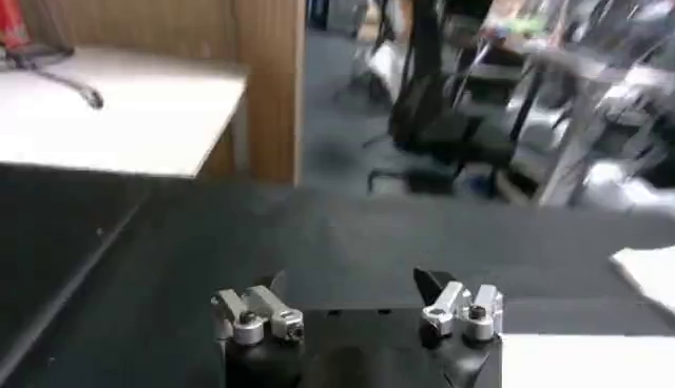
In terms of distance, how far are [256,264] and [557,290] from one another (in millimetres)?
305

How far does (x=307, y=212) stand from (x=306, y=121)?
98.46 inches

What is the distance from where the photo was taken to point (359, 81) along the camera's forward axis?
12.790ft

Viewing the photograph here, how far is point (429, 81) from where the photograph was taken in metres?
1.44

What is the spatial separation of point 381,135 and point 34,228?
2526 mm

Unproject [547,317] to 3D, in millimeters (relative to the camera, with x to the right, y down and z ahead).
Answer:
(198, 115, 322)

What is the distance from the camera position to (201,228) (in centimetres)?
38.1

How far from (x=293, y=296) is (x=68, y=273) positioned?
20.5 centimetres

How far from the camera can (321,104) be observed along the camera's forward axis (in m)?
3.19

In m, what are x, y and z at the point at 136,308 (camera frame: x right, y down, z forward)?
(-0.167, 0.096, 0.290)

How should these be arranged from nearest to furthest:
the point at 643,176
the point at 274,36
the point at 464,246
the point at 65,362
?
1. the point at 65,362
2. the point at 464,246
3. the point at 274,36
4. the point at 643,176

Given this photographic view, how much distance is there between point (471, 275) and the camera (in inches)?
14.07

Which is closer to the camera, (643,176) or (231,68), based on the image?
(231,68)

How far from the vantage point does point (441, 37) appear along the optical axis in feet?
4.58

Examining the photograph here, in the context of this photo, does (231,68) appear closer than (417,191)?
Yes

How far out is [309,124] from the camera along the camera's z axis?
2785mm

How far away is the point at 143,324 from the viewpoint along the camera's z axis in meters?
0.28
